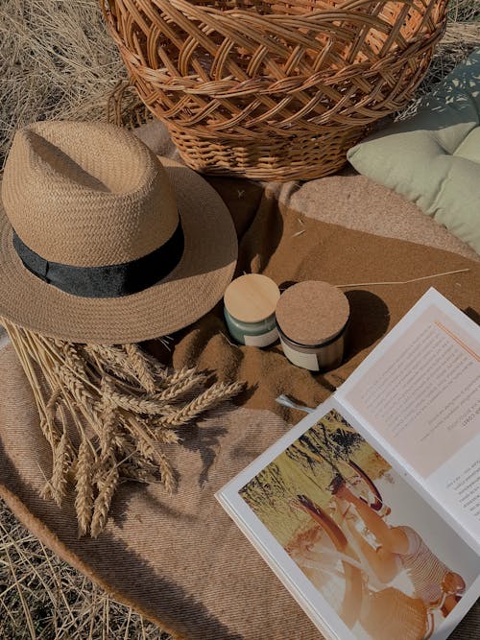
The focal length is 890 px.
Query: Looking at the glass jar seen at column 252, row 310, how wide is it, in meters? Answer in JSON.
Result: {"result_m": 0.056}
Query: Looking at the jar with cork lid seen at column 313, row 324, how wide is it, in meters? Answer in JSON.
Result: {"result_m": 0.075}
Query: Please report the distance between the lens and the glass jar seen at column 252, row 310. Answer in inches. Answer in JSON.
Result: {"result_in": 38.4}
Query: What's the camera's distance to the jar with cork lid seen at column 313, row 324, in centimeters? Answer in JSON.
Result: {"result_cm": 93.6}
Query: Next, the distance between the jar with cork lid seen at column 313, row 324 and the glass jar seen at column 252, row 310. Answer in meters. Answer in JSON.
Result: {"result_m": 0.077}
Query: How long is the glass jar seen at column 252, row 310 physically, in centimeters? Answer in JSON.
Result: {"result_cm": 8.0}
